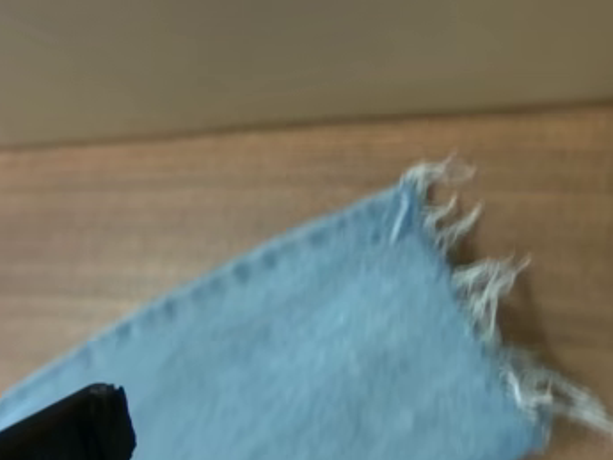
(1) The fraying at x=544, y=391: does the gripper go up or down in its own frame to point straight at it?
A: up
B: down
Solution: B
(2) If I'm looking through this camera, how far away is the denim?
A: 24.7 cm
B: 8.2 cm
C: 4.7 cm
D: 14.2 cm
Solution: A
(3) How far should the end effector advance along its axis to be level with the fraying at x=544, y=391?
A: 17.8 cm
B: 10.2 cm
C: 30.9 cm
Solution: B
